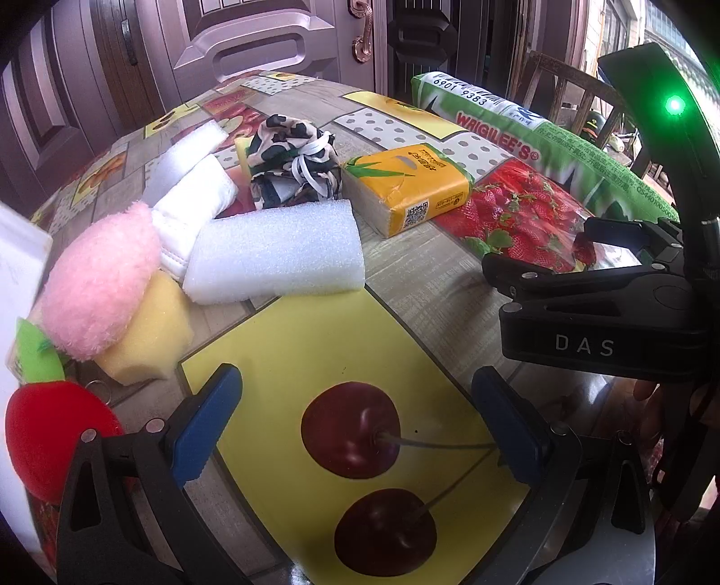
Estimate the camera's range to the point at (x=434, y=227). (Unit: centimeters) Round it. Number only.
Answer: 16
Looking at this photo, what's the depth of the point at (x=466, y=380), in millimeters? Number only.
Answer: 109
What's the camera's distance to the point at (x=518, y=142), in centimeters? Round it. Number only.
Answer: 34
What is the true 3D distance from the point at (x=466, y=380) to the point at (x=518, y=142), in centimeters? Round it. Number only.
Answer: 42
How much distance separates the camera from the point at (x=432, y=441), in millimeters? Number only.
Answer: 95
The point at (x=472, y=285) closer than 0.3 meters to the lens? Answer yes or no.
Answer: Yes.
